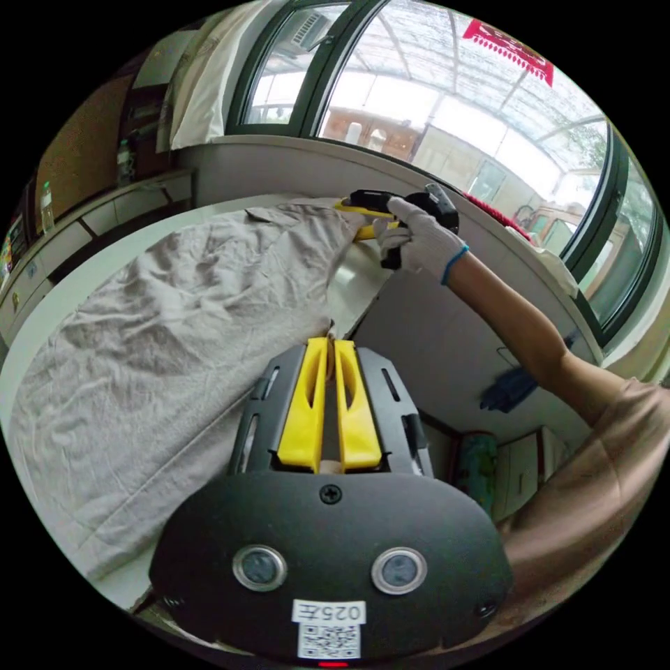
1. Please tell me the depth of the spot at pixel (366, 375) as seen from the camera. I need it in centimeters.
9cm
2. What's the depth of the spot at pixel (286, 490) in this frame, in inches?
2in
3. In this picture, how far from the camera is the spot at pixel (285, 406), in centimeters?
8cm
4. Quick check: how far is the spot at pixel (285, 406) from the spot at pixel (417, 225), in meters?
0.29m
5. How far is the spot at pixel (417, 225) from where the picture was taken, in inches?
10in
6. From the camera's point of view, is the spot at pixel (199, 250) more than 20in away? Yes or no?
No
